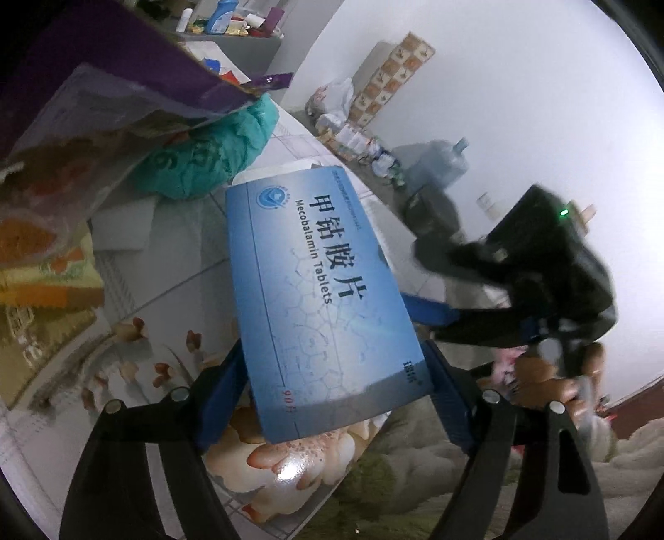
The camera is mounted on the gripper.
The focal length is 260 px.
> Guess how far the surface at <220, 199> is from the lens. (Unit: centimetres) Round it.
16 cm
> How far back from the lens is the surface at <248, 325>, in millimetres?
100 mm
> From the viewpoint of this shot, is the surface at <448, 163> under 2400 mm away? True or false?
true
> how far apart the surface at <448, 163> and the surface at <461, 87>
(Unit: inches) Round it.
20 in
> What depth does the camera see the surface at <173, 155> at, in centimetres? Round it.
10 cm
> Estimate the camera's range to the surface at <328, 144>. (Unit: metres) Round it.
1.13 m
